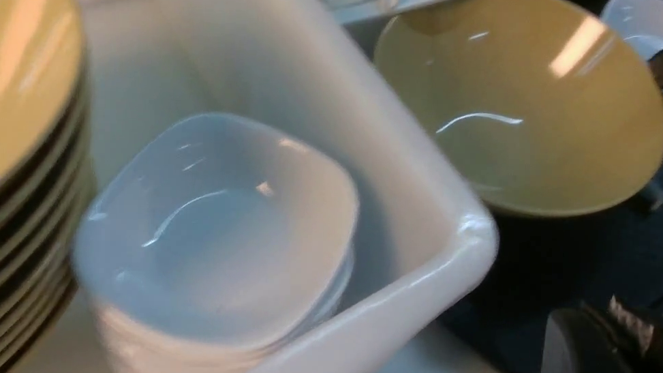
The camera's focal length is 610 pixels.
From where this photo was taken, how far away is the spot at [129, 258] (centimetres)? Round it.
30cm
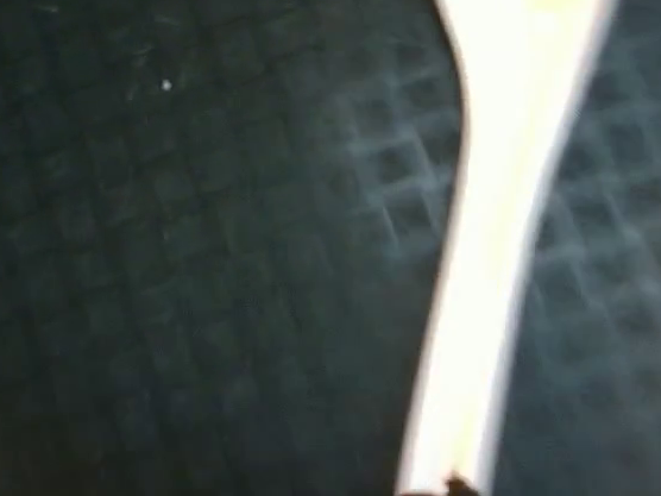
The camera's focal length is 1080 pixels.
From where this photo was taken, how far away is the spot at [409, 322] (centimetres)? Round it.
22cm
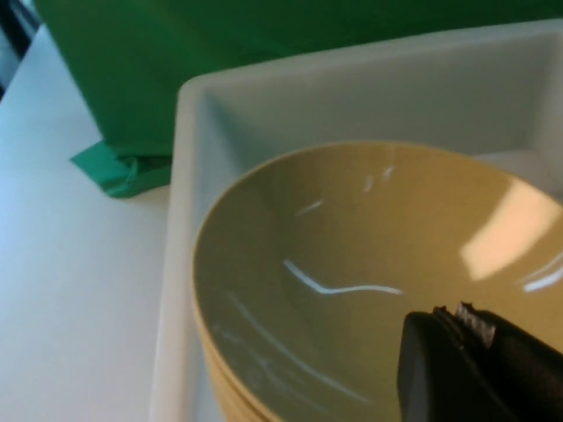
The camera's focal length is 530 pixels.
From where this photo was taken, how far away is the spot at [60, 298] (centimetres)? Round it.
57cm
